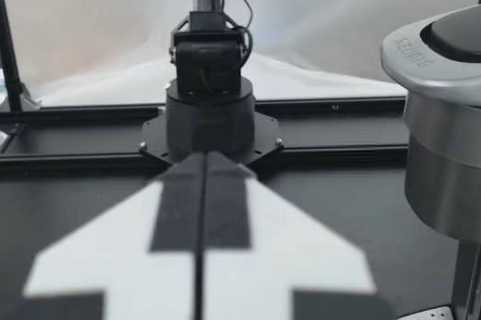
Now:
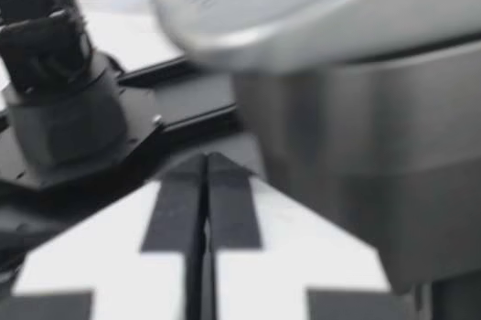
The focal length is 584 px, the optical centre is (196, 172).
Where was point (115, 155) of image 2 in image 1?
[241, 159]
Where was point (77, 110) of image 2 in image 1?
[223, 116]
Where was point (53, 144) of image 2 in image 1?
[197, 137]
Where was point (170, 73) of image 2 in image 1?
[292, 109]
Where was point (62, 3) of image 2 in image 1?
[237, 34]
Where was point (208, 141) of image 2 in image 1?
[316, 168]
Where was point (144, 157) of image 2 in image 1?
[261, 167]
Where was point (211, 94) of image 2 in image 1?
[324, 134]
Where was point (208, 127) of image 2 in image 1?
[317, 158]
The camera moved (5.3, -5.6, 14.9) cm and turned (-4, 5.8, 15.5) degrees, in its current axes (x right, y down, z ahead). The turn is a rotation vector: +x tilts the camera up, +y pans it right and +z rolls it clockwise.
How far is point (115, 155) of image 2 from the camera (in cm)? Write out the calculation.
In image 1: (241, 159)
Lens distortion: small
Corrected for the turn = (241, 159) rotated by (4, -5.8, -15.5) degrees = (172, 115)
Disparity in x = 172 - 115 = 57 px
Pixels from centre = 172 - 196 = -24 px
Depth = (focal length * move right - pixels from centre * move ahead) / disparity = (584 * 5.3 - (-24) * 14.9) / 57 = (3095.2 - (-357.6)) / 57 = 3452.8 / 57 = 60.6 cm
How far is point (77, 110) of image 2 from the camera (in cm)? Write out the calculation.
In image 1: (223, 116)
Lens distortion: small
Corrected for the turn = (223, 116) rotated by (4, -5.8, -15.5) degrees = (143, 78)
Disparity in x = 143 - 77 = 66 px
Pixels from centre = 143 - 196 = -53 px
Depth = (focal length * move right - pixels from centre * move ahead) / disparity = (584 * 5.3 - (-53) * 14.9) / 66 = (3095.2 - (-789.7)) / 66 = 3884.9 / 66 = 58.9 cm
